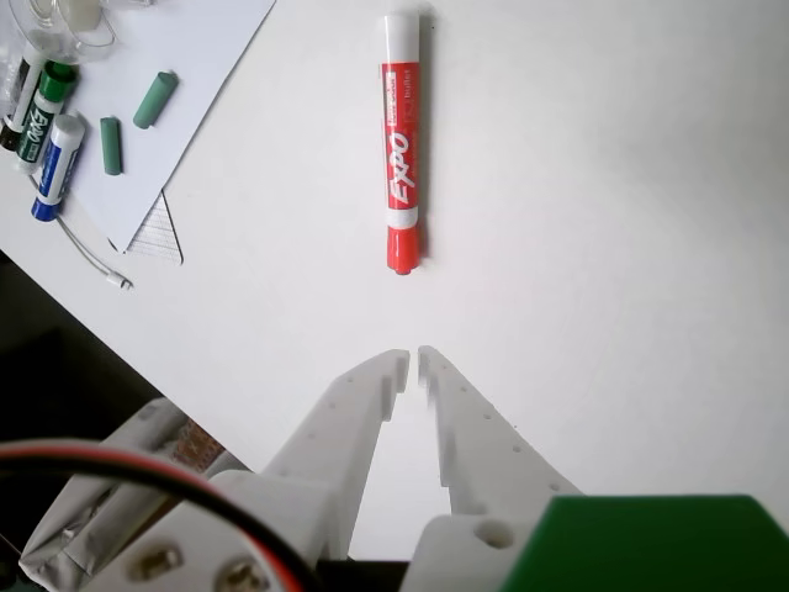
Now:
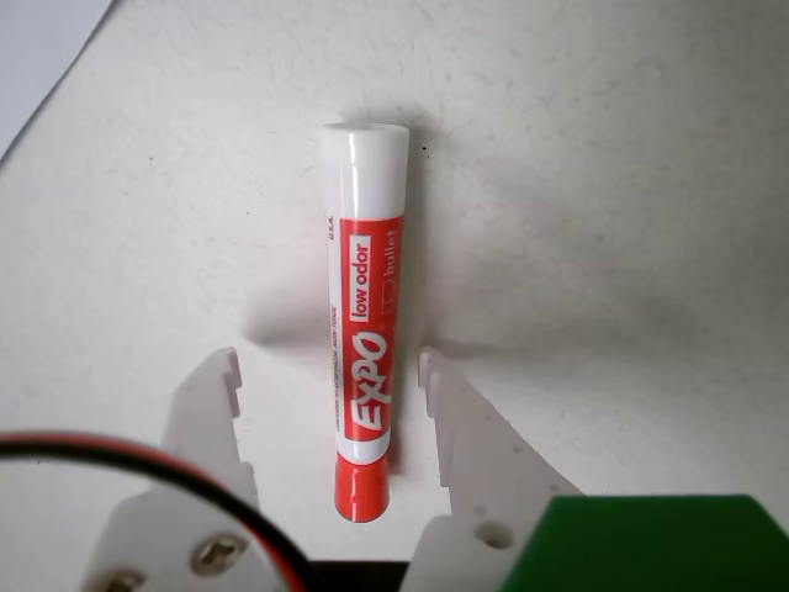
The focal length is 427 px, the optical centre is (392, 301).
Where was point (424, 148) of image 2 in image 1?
[433, 27]
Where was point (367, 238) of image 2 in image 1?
[394, 73]
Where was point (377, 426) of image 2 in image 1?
[405, 200]
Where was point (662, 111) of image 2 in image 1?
out of view
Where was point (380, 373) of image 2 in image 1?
[405, 162]
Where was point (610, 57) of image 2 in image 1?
out of view
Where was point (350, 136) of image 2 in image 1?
[383, 19]
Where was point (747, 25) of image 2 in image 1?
out of view
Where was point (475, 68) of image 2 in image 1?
out of view
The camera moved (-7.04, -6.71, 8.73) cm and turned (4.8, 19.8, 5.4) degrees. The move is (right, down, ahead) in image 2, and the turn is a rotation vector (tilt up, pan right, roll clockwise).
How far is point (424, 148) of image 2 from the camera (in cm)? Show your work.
Same point in image 1: (433, 27)
Lens distortion: small
Corrected for the turn = (433, 27) rotated by (-4.8, -19.8, -5.4) degrees = (260, 71)
Shift in x = 260 - 424 = -164 px
Pixels from centre = 260 - 392 = -132 px
Depth = (focal length * move right - pixels from centre * move ahead) / shift = (427 * (-7.04) - (-132) * 8.73) / (-164) = (-3006.08 - (-1152.36)) / (-164) = -1853.72 / (-164) = 11.3 cm
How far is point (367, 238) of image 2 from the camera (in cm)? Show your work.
Same point in image 1: (394, 73)
Lens distortion: small
Corrected for the turn = (394, 73) rotated by (-4.8, -19.8, -5.4) degrees = (223, 112)
Shift in x = 223 - 367 = -144 px
Pixels from centre = 223 - 392 = -169 px
Depth = (focal length * move right - pixels from centre * move ahead) / shift = (427 * (-7.04) - (-169) * 8.73) / (-144) = (-3006.08 - (-1475.37)) / (-144) = -1530.71 / (-144) = 10.6 cm
